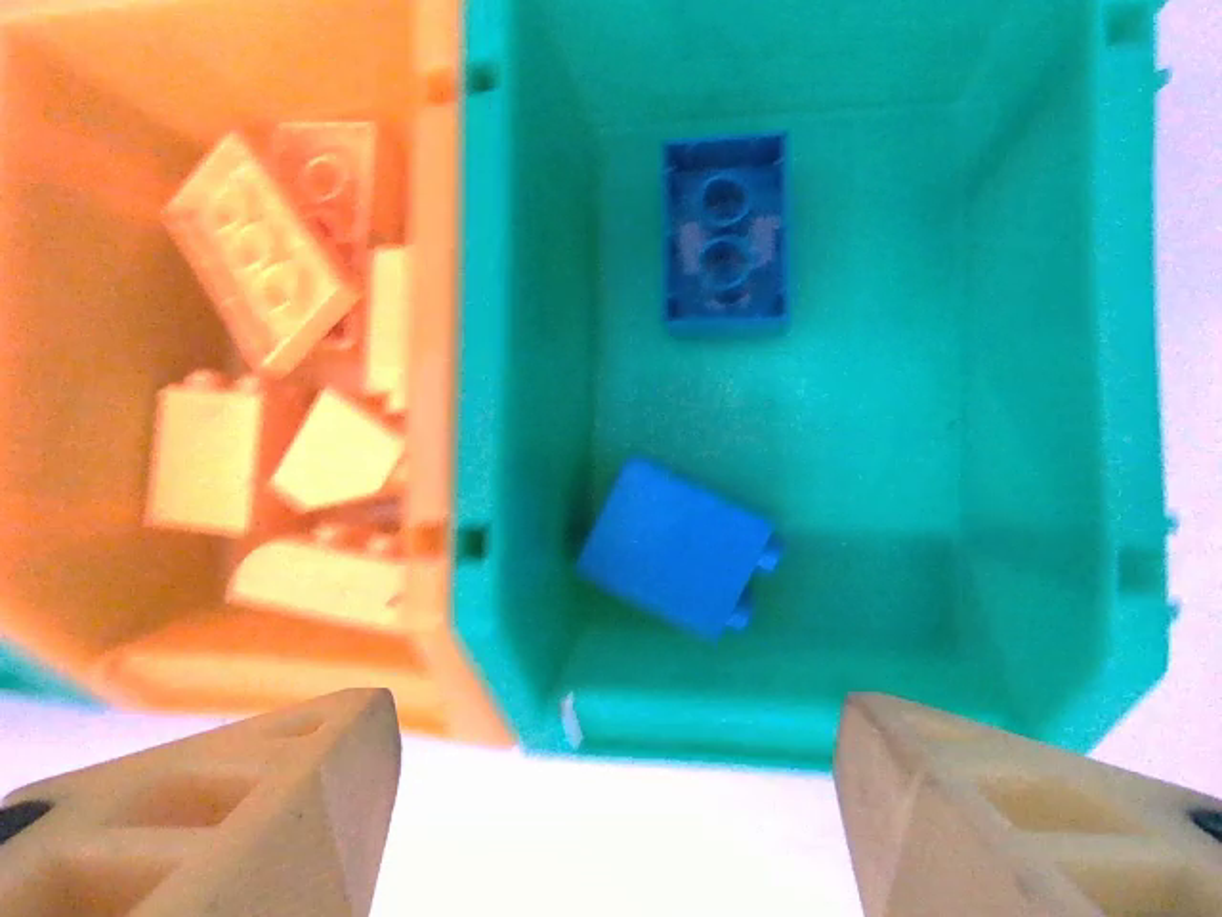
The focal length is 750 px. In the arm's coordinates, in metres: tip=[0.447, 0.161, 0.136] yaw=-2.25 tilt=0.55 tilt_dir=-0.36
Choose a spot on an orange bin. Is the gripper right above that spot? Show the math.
Orange bin: pixel (121, 94)
Where the gripper would land: (684, 620)
Offset right in the image: about -0.145 m
Offset up in the image: about 0.132 m
Image right, in the arm's axes = (cos(yaw), sin(yaw)) = (cos(-2.25), sin(-2.25)) = (-0.628, -0.778)
Image up, in the arm's axes = (-sin(yaw), cos(yaw)) = (0.778, -0.628)
Move = offset right * image right + offset up * image up = -0.145 * (-0.628, -0.778) + 0.132 * (0.778, -0.628) = (0.194, 0.030) m
Target = tip + move = (0.447, 0.161) + (0.194, 0.030) = (0.641, 0.191) m
Distance to move = sqrt(0.194^2 + 0.030^2) = 0.196 m
Lined up (within 0.02 m)? 0.196 >= 0.02, so no
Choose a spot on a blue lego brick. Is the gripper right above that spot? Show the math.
Blue lego brick: pixel (673, 549)
Where the gripper would land: (684, 620)
Offset right in the image: about -0.003 m
Offset up in the image: about 0.016 m
Image right, in the arm's axes = (cos(yaw), sin(yaw)) = (cos(-2.25), sin(-2.25)) = (-0.628, -0.778)
Image up, in the arm's axes = (-sin(yaw), cos(yaw)) = (0.778, -0.628)
Move = offset right * image right + offset up * image up = -0.003 * (-0.628, -0.778) + 0.016 * (0.778, -0.628) = (0.014, -0.008) m
Target = tip + move = (0.447, 0.161) + (0.014, -0.008) = (0.461, 0.153) m
Distance to move = sqrt(0.014^2 + (-0.008)^2) = 0.016 m
Lined up (within 0.02 m)? 0.016 < 0.02, so yes
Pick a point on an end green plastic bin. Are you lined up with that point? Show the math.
End green plastic bin: pixel (944, 438)
Where the gripper would land: (684, 620)
Offset right in the image: about 0.064 m
Offset up in the image: about 0.044 m
Image right, in the arm's axes = (cos(yaw), sin(yaw)) = (cos(-2.25), sin(-2.25)) = (-0.628, -0.778)
Image up, in the arm's axes = (-sin(yaw), cos(yaw)) = (0.778, -0.628)
Move = offset right * image right + offset up * image up = 0.064 * (-0.628, -0.778) + 0.044 * (0.778, -0.628) = (-0.006, -0.077) m
Target = tip + move = (0.447, 0.161) + (-0.006, -0.077) = (0.441, 0.084) m
Distance to move = sqrt((-0.006)^2 + (-0.077)^2) = 0.077 m
Lined up (within 0.02 m)? 0.077 >= 0.02, so no
